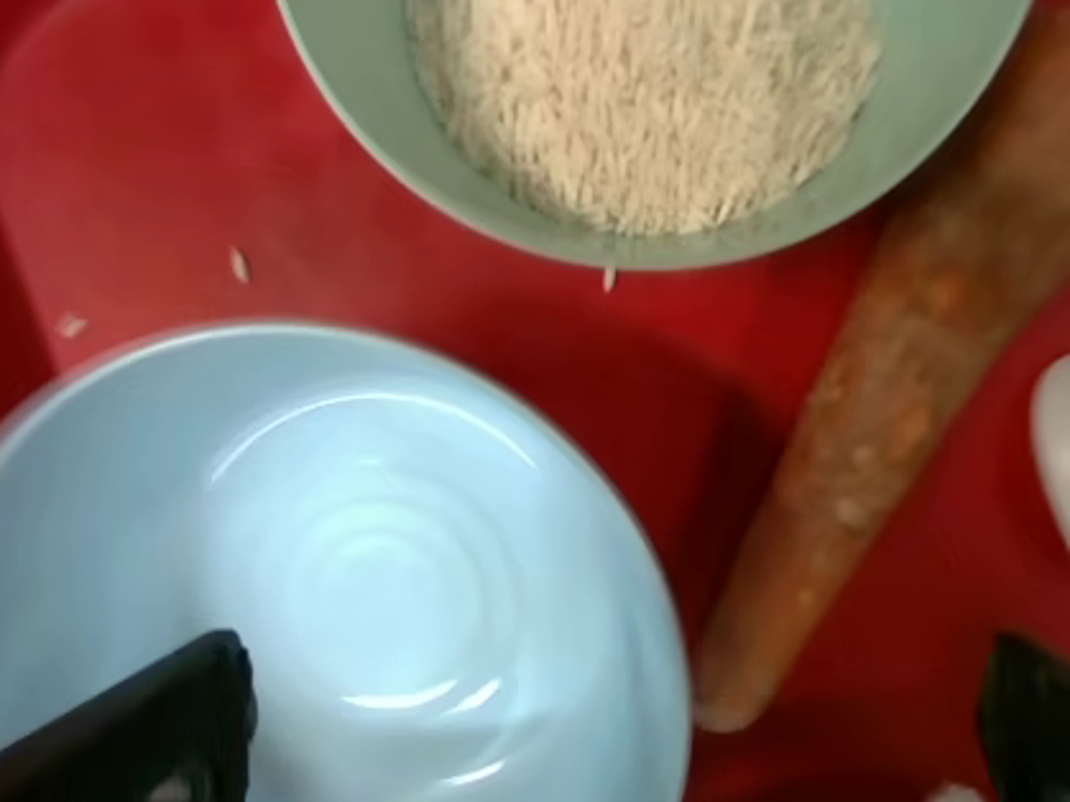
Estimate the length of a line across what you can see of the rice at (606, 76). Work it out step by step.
Actual size ≈ 8.7 cm
Edges: (420, 76), (872, 76)
Size in pixels = 872 - 420 = 452 px
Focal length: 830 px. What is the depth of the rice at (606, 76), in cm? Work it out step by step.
Distance from the camera = focal length × actual size / size in pixels = 830 × 8.7 / 452 = 16.0 cm
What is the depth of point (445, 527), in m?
0.17
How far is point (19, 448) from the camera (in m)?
0.13
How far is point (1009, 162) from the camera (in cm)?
13.6
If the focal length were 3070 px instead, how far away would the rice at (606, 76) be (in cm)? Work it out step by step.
Distance from the camera = focal length × actual size / size in pixels = 3070 × 8.7 / 452 = 59.1 cm
